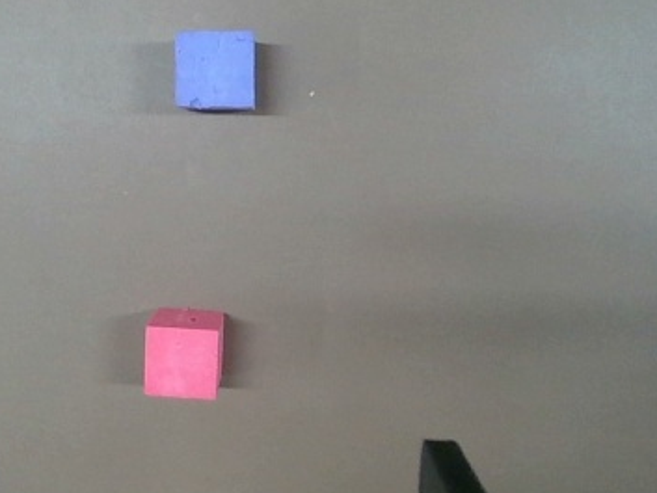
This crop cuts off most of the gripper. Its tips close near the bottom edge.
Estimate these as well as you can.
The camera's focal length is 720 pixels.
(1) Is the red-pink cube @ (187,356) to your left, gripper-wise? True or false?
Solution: True
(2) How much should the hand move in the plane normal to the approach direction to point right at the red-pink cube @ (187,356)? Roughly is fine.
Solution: You'd move 4 centimeters left and 10 centimeters down.
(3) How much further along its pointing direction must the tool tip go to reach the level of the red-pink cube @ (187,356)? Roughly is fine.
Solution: Roughly 42 centimeters ahead of the tips.
